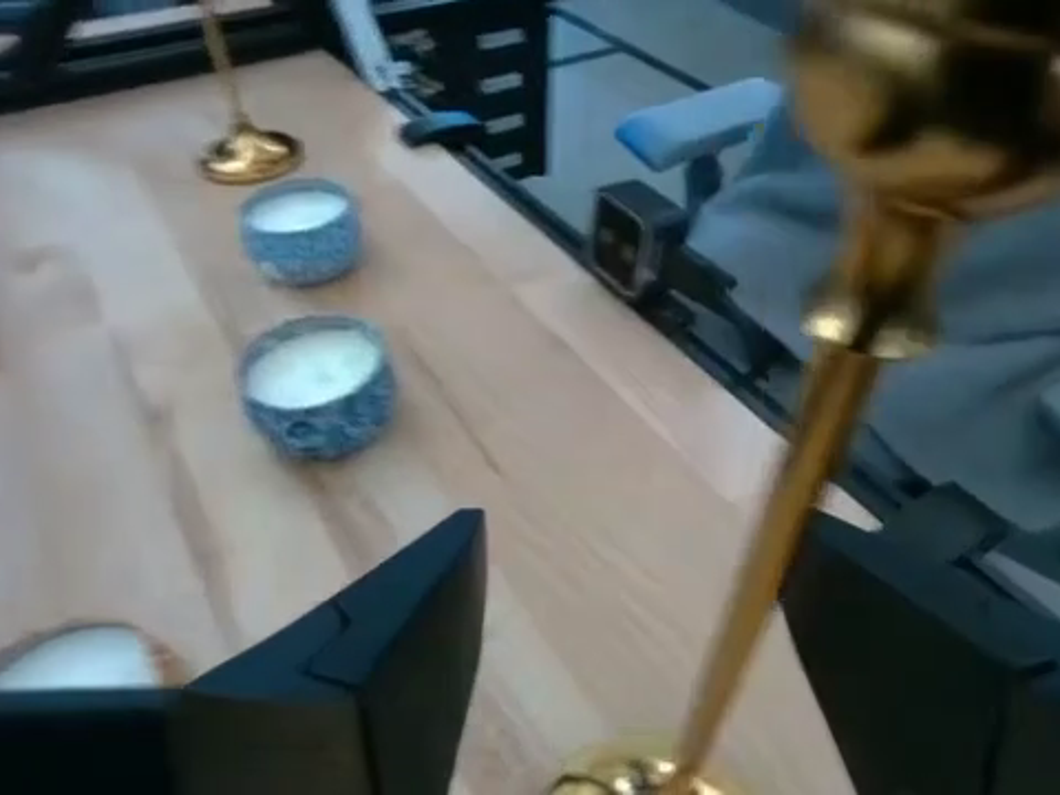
Can you tell whether the candle stick holder near (981, 100) is farther from the camera or closer to it than the white candle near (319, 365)? Return JSON.
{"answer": "closer"}
Would a 4.5 cm gap between the fingers be too small for the blue-patterned candle tin near (299, 235)? Return JSON.
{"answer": true}
Seen from the wrist camera, is moving the blue-patterned candle tin near (299, 235) toward the candle stick holder near (981, 100) a move to the right or to the left? Return JSON.
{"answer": "right"}
To reach the blue-patterned candle tin near (299, 235), which is stationary, would the candle stick holder near (981, 100) move closer to the camera or farther from the camera? Return JSON.
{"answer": "farther"}
Relative position in the image: is the white candle right or left of the candle stick holder near (981, 100)? Return JSON.
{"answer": "left"}
For reaching the white candle, does the blue-patterned candle tin near (299, 235) go up or down in the picture? Return JSON.
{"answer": "down"}
